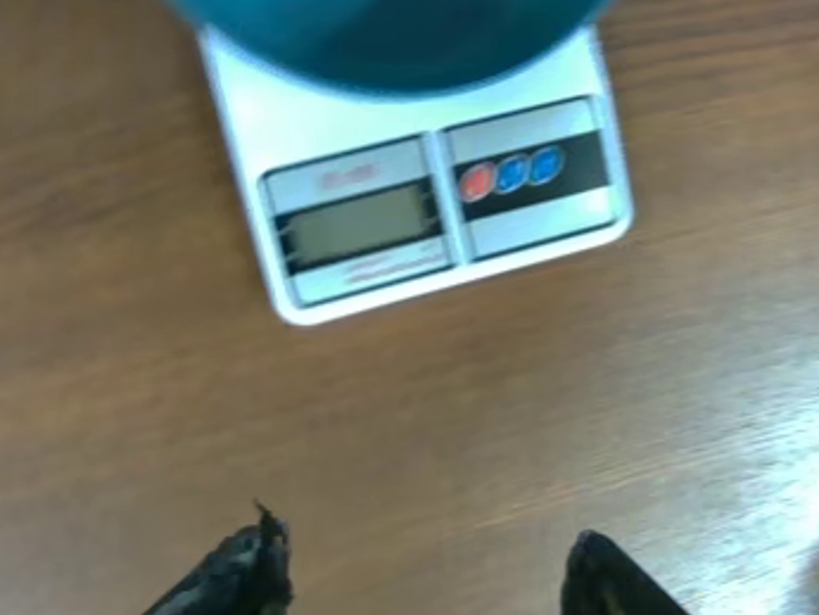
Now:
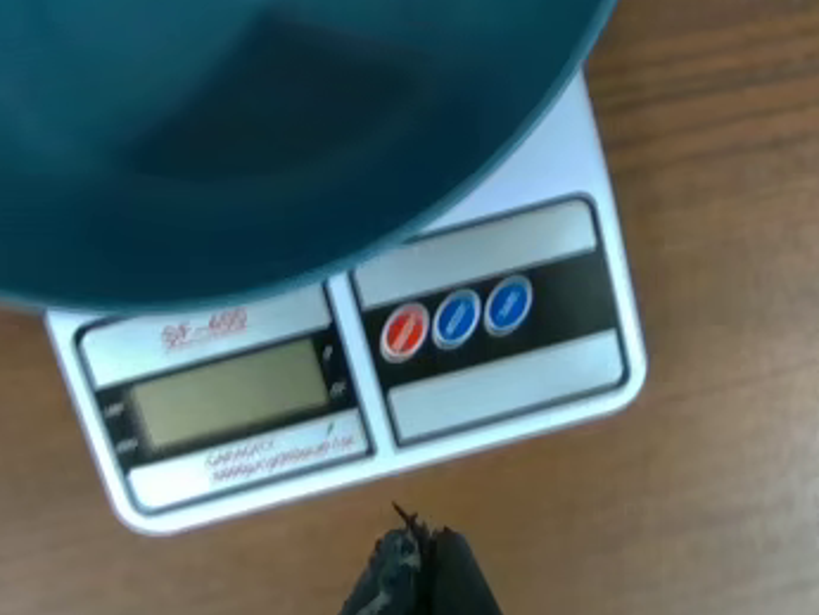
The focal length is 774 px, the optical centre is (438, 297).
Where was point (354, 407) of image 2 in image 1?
[442, 234]
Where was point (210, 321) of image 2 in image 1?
[351, 171]
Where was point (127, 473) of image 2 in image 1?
[289, 277]
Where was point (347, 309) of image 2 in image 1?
[440, 165]
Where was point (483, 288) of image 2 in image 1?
[529, 153]
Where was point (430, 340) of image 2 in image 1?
[494, 188]
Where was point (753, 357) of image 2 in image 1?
[694, 215]
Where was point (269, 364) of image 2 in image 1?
[387, 202]
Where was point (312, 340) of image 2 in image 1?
[416, 186]
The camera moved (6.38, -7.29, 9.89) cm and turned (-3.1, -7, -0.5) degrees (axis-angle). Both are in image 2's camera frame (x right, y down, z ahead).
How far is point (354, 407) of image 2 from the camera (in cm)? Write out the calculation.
Match in image 1: (442, 234)
Lens distortion: small
Corrected for the turn = (442, 234) rotated by (3.1, 7, 0.5) degrees = (538, 191)
Parallax in y = 191 - 407 = -216 px
Pixels from centre = 191 - 297 = -106 px
Depth = (focal length · move down - pixels from centre · move ahead) / parallax = (774 · (-7.29) - (-106) · 9.89) / (-216) = (-5642.46 - (-1048.34)) / (-216) = -4594.12 / (-216) = 21.3 cm
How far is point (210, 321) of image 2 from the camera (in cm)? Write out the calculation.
Match in image 1: (351, 171)
Lens distortion: small
Corrected for the turn = (351, 171) rotated by (3.1, 7, 0.5) degrees = (447, 128)
Parallax in x = 447 - 210 = 237 px
Pixels from centre = 447 - 438 = 9 px
Depth = (focal length · move right - pixels from centre · move ahead) / parallax = (774 · 6.38 - 9 · 9.89) / 237 = (4938.12 - 89.01) / 237 = 4849.11 / 237 = 20.5 cm
